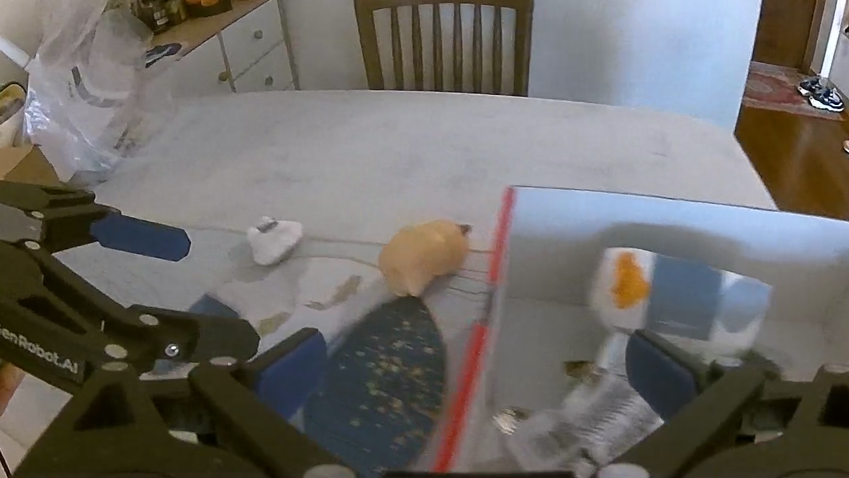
Work out how long the orange toy is. Roughly is fine.
8 cm
I'm curious how wide the orange toy is. Roughly is fine.
5 cm
Which of the box and the orange toy is the camera farther from?
The orange toy
